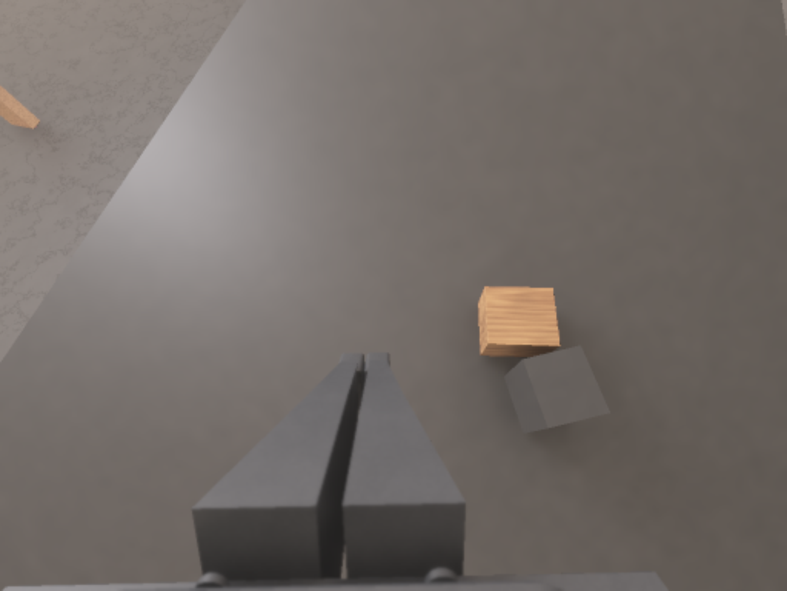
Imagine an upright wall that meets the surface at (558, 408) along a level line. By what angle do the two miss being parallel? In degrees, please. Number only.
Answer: 90
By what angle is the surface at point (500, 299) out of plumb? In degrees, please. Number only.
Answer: 90
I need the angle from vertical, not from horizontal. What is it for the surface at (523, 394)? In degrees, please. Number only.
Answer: 0
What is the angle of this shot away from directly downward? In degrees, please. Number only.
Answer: 23
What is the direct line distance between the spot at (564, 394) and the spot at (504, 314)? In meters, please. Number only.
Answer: 0.08
